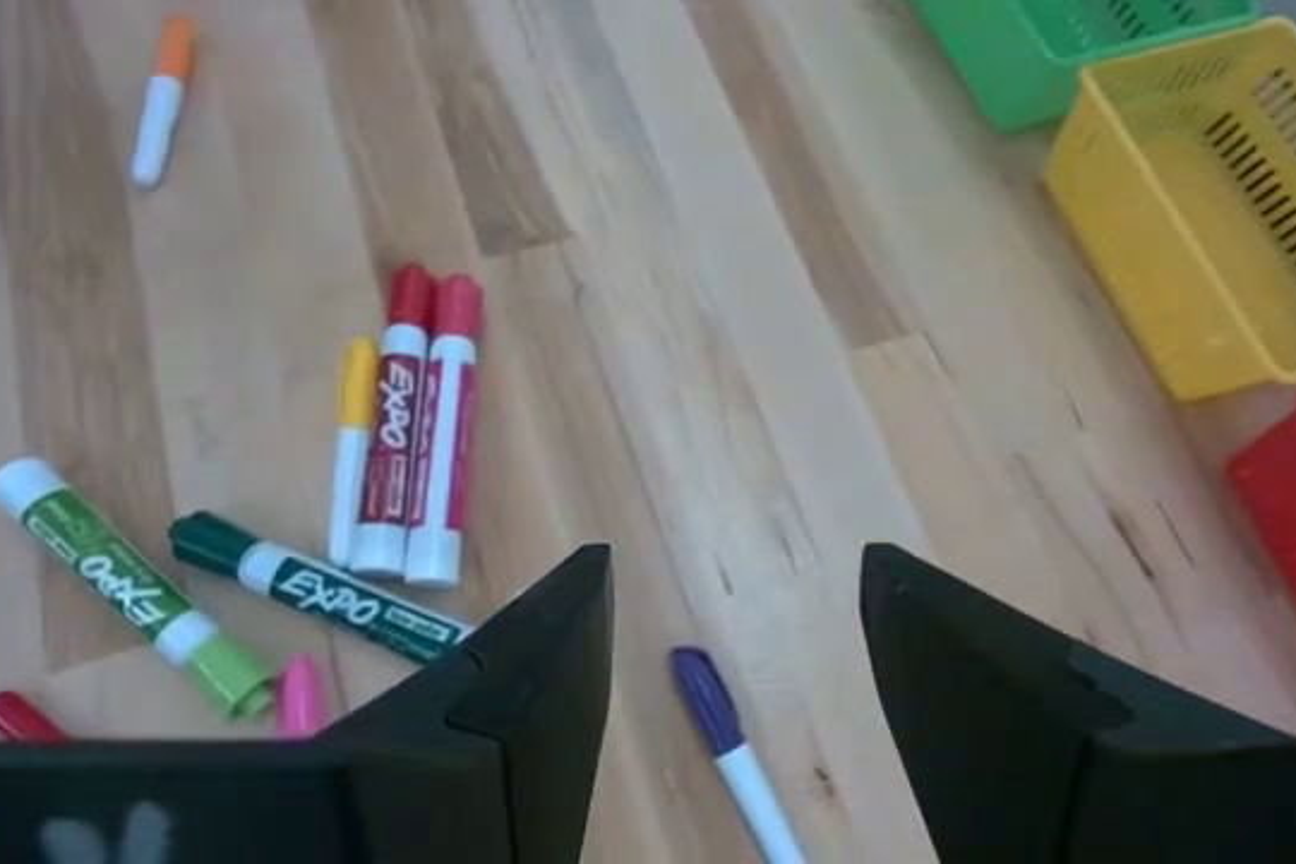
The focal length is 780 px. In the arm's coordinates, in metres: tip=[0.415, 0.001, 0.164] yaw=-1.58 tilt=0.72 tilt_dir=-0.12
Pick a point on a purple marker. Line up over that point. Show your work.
Purple marker: at (728, 750)
Going straight down, the gripper lands at: (641, 663)
Offset right in the picture ≈ 0.028 m
Offset up in the picture ≈ -0.029 m
Picture right, in the arm's axes = (cos(yaw), sin(yaw)) = (cos(-1.58), sin(-1.58)) = (-0.009, -1.000)
Picture up, in the arm's axes = (-sin(yaw), cos(yaw)) = (1.000, -0.009)
Move = offset right * picture right + offset up * picture up = 0.028 * (-0.009, -1.000) + (-0.029) * (1.000, -0.009) = (-0.029, -0.028) m
New position = tip + move = (0.415, 0.001) + (-0.029, -0.028) = (0.386, -0.027) m
Length of the move = sqrt((-0.029)^2 + (-0.028)^2) = 0.040 m
Already lined up (within 0.02 m)? 0.040 >= 0.02, so no
